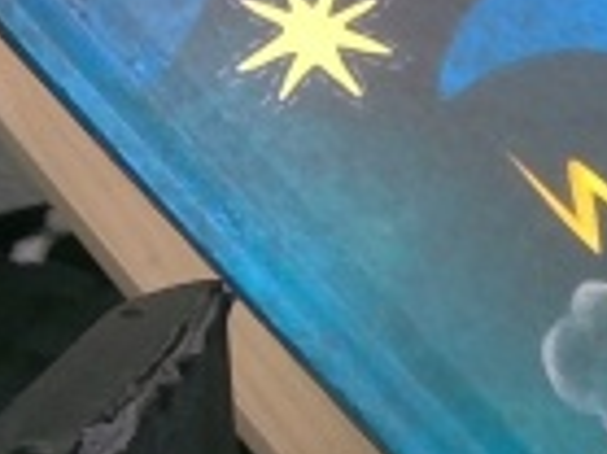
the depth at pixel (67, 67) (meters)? approx. 0.103 m
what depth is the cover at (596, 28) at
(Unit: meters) approx. 0.112 m
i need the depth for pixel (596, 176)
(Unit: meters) approx. 0.104 m
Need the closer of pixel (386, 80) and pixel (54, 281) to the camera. pixel (386, 80)
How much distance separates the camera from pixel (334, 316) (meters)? approx. 0.088 m
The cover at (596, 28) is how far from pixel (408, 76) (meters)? approx. 0.026 m
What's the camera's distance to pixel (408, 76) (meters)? approx. 0.106 m
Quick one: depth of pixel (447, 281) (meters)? approx. 0.096 m
